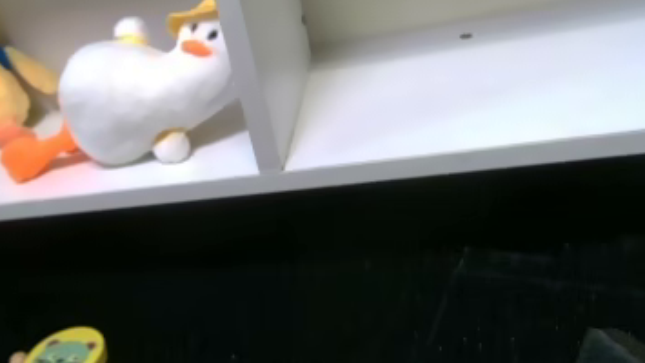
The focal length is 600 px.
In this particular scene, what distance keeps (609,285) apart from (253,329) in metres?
0.19

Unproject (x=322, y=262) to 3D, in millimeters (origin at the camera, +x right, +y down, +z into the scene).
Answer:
(-1, 52, 390)

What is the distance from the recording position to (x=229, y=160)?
13.38 inches

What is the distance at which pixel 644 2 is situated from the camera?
1.428 feet

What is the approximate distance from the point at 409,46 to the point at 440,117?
0.398 feet

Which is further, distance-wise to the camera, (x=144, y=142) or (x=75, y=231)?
(x=75, y=231)

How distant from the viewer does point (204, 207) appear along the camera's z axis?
470 mm

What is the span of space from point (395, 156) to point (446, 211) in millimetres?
117

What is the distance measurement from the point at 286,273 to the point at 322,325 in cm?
5.5

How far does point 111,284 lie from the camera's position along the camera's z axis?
0.41 metres

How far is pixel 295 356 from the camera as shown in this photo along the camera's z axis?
0.33 metres

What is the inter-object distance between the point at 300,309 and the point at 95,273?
0.17 metres

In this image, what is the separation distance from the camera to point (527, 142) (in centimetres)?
30.4

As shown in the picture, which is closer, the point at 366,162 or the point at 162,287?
the point at 366,162

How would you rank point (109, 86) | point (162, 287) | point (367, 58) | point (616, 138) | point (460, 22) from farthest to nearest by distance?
point (460, 22) > point (367, 58) > point (162, 287) > point (109, 86) > point (616, 138)

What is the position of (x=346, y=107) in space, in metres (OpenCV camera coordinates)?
(0.013, -0.046, 0.377)

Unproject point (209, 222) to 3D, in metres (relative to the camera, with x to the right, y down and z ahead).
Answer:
(-0.087, 0.032, 0.451)

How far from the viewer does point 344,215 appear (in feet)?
1.42

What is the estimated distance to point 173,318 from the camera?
0.36 m

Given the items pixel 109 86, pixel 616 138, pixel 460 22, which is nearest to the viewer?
pixel 616 138

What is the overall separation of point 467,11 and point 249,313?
28.1 centimetres

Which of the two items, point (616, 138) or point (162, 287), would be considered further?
point (162, 287)

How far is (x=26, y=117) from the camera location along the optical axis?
1.487 ft
